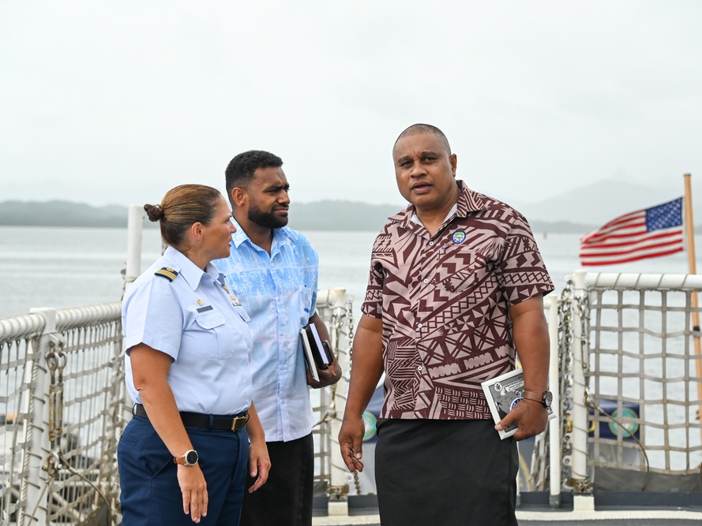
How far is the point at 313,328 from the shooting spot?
10.2 ft

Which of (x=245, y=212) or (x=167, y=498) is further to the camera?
(x=245, y=212)

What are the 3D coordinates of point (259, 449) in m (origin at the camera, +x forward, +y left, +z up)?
(2.68, 0.29, -0.58)

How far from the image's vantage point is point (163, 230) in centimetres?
251

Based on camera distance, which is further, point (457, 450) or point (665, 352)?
point (665, 352)

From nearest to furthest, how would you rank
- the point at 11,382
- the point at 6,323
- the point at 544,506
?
the point at 6,323 → the point at 544,506 → the point at 11,382

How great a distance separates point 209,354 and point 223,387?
0.34 feet

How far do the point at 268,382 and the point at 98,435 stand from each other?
1.68 metres

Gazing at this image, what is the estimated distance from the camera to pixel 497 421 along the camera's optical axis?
2.61m

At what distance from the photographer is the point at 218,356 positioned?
7.91 feet

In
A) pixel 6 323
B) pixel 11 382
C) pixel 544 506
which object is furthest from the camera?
pixel 11 382

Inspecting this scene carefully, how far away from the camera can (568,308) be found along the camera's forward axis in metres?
4.55

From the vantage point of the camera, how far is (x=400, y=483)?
274 cm

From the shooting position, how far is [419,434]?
2.71 meters

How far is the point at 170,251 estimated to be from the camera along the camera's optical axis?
2.49 meters

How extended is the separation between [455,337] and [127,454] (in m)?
1.02

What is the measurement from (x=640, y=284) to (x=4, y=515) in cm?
316

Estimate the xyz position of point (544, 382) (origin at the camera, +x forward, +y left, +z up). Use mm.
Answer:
(2665, -599, -369)

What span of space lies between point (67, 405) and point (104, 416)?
20.1 inches

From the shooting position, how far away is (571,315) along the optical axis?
459 centimetres

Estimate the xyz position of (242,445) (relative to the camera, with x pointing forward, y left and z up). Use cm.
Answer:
(251, 32, -53)

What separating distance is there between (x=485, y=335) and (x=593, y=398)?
2257 millimetres
